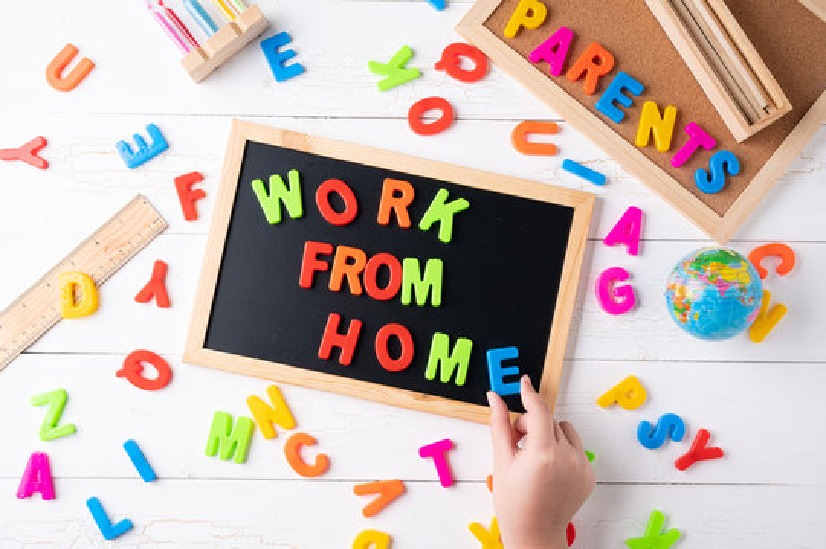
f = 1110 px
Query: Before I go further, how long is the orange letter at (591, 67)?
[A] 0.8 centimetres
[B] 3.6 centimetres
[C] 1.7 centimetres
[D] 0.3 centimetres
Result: B
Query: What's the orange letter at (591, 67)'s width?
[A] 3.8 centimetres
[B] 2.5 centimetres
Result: B
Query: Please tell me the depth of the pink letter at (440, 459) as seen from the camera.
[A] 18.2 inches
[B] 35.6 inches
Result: B
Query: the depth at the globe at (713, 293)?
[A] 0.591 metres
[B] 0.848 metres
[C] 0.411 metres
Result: B
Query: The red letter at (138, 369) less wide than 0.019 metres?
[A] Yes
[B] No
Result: B
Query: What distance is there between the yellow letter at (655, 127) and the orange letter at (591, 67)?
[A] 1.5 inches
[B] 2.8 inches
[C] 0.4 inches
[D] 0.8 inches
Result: B
